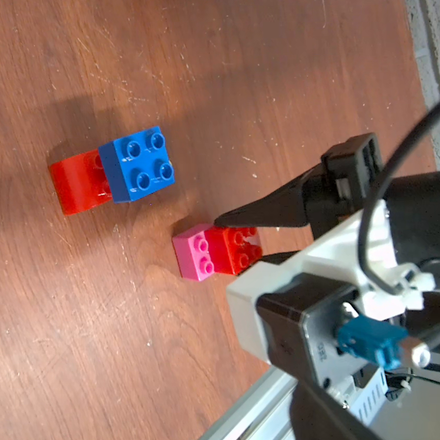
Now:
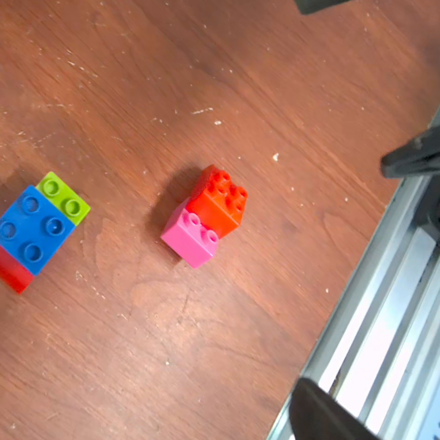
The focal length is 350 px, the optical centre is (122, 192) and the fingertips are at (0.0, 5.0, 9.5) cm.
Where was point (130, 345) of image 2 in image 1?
[128, 312]
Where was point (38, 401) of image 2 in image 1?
[38, 319]
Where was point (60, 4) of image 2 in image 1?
[193, 6]
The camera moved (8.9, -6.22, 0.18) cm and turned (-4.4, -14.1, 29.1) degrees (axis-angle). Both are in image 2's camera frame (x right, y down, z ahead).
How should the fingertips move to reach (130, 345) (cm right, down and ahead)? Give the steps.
In image 1: (128, 312)
Lens distortion: small
With the camera's turn undone = (128, 312) rotated by (4.4, 14.1, -29.1) degrees = (265, 249)
Parallax in x = 265 - 130 = 135 px
Pixels from centre = 265 - 122 = 143 px
Depth = (focal length * move right - pixels from centre * move ahead) / parallax = (350 * 8.9 - 143 * 0.18) / 135 = (3115 - 25.74) / 135 = 3089.26 / 135 = 22.9 cm
Right of the camera ≈ 0.5 cm
Down from the camera ≈ 9.4 cm
Offset = (right, down, depth) - fingertips = (0.5, 9.4, 22.9) - (0.0, 5.0, 9.5) = (0.5, 4.4, 13.4) cm
Between the fingers? no
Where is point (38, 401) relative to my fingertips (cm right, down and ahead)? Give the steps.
In image 1: (38, 319)
Lens distortion: small
With the camera's turn undone = (38, 319) rotated by (4.4, 14.1, -29.1) degrees = (186, 292)
Parallax in x = 186 - 38 = 148 px
Pixels from centre = 186 - 122 = 64 px
Depth = (focal length * move right - pixels from centre * move ahead) / parallax = (350 * 8.9 - 64 * 0.18) / 148 = (3115 - 11.52) / 148 = 3103.48 / 148 = 21.0 cm
Right of the camera ≈ -5.0 cm
Down from the camera ≈ 11.7 cm
Offset = (right, down, depth) - fingertips = (-5.0, 11.7, 21.0) - (0.0, 5.0, 9.5) = (-5.0, 6.7, 11.5) cm
Between the fingers? no
